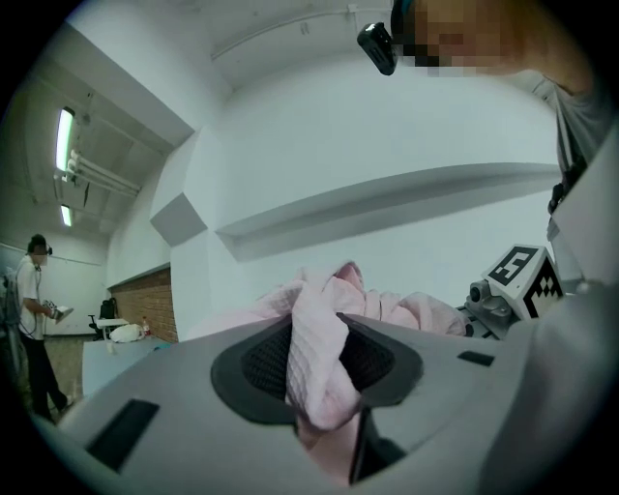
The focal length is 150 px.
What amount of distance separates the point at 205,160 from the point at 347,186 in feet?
2.376

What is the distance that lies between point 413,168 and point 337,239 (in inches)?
16.03

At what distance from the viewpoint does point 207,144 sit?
614 mm

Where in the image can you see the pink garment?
[318,363]

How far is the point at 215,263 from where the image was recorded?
57.8 centimetres

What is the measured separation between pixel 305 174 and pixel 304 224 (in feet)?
0.744

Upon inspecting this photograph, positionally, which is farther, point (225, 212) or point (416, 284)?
point (225, 212)

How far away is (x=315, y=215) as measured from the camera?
662 mm

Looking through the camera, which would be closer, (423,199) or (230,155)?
(423,199)

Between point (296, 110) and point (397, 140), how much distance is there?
557 millimetres

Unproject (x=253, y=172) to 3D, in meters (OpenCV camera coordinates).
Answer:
(-0.262, -0.336, 0.603)

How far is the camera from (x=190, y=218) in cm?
55.4

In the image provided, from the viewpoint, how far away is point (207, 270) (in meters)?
0.548

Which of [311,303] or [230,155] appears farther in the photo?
[230,155]

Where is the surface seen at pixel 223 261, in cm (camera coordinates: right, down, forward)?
(-41.2, 7.4, 62.8)

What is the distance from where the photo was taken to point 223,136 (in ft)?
2.451

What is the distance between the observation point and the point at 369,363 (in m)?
0.066

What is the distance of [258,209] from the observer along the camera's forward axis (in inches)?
21.98
